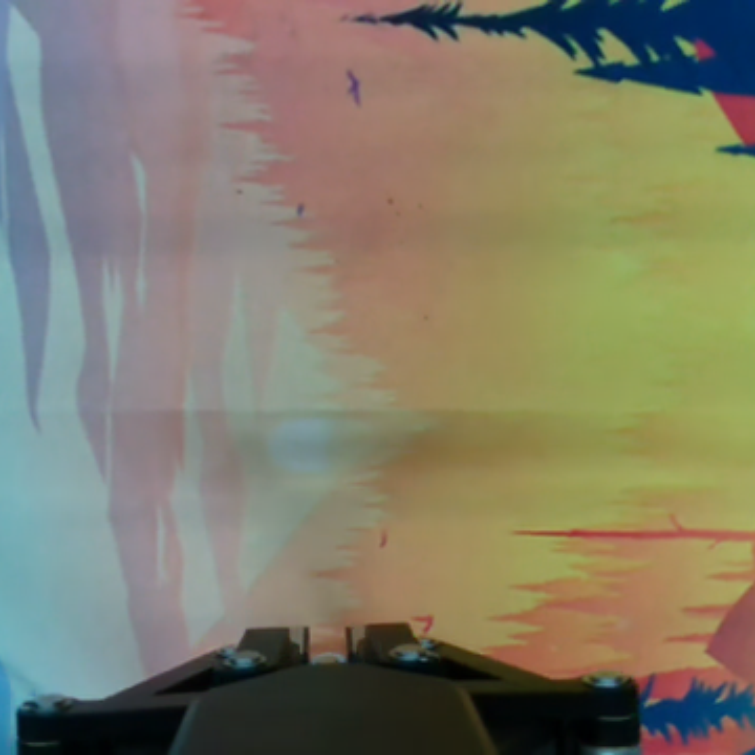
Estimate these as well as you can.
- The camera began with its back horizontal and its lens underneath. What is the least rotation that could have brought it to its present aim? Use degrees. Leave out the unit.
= 16
